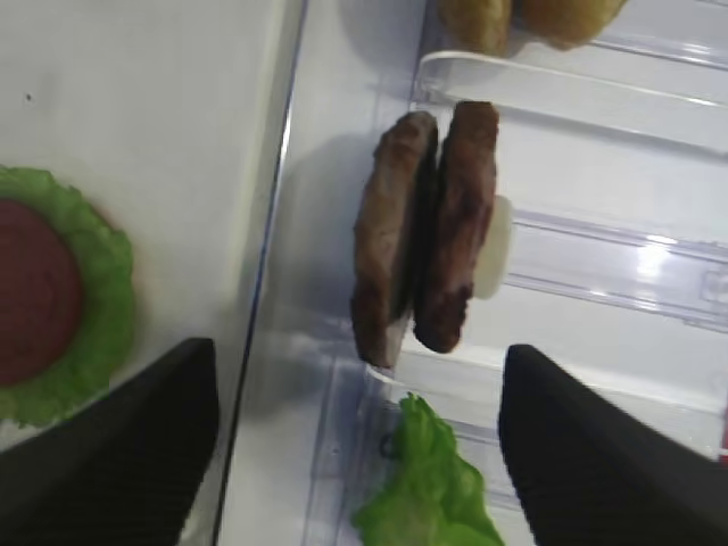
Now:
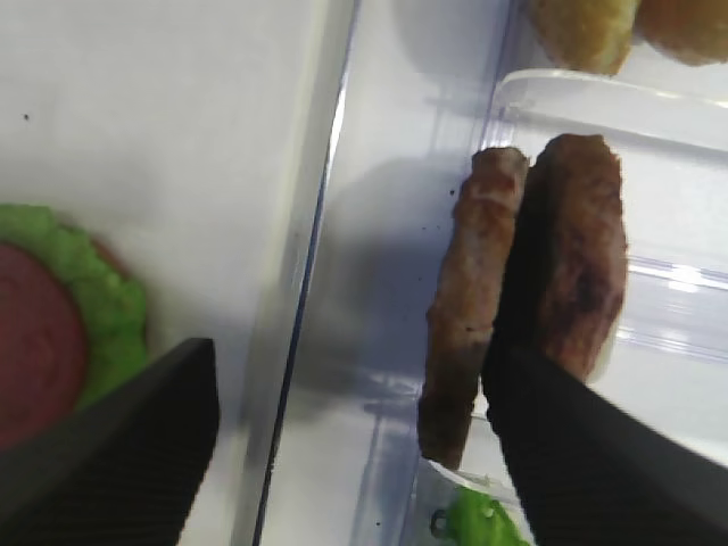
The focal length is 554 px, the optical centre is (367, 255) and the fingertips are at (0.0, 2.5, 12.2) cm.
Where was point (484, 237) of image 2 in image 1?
[393, 167]
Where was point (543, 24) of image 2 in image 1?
[444, 16]
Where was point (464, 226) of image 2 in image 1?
[381, 162]
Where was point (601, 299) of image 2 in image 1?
[476, 209]
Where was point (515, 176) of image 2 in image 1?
[421, 128]
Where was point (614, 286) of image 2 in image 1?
[485, 199]
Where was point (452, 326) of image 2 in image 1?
[370, 233]
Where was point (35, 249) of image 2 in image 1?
[37, 206]
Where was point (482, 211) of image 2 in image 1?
[393, 150]
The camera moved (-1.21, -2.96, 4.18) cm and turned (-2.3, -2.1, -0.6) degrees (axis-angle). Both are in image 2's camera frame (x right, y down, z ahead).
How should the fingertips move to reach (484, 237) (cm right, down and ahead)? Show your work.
Match in image 1: (393, 167)
Lens distortion: small
With the camera's turn undone = (393, 167) rotated by (2.3, 2.1, 0.6) degrees = (415, 144)
Parallax in y = 144 − 237 = -93 px
Pixels from centre = 144 − 255 = -111 px
Depth = (focal length × move down − pixels from centre × move ahead) / parallax = (554 × (-2.96) − (-111) × 4.18) / (-93) = (-1639.84 − (-463.98)) / (-93) = -1175.86 / (-93) = 12.6 cm
Right of the camera = (x − centre x) × depth / focal length = (484 − 367) × 12.6 / 554 = 2.7 cm
Down from the camera = (y − centre y) × depth / focal length = (237 − 255) × 12.6 / 554 = -0.4 cm
From the fingertips = (right, down, depth) − fingertips = (2.7, -0.4, 12.6) − (0.0, 2.5, 12.2) = (2.7, -2.9, 0.4) cm
Would closing now pinch that exact spot? no
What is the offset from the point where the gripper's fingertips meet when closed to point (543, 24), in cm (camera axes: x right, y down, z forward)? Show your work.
Match in image 1: (444, 16)
Lens distortion: small
With the camera's turn undone = (444, 16) rotated by (2.3, 2.1, 0.6) degrees = (469, -11)
Parallax in x = 469 − 543 = -74 px
Pixels from centre = 469 − 367 = 102 px
Depth = (focal length × move right − pixels from centre × move ahead) / parallax = (554 × (-1.21) − 102 × 4.18) / (-74) = (-670.34 − 426.36) / (-74) = -1096.7 / (-74) = 14.8 cm
Right of the camera = (x − centre x) × depth / focal length = (543 − 367) × 14.8 / 554 = 4.7 cm
Down from the camera = (y − centre y) × depth / focal length = (24 − 255) × 14.8 / 554 = -6.2 cm
From the fingertips = (right, down, depth) − fingertips = (4.7, -6.2, 14.8) − (0.0, 2.5, 12.2) = (4.7, -8.7, 2.6) cm
Would closing now pinch that exact spot? no
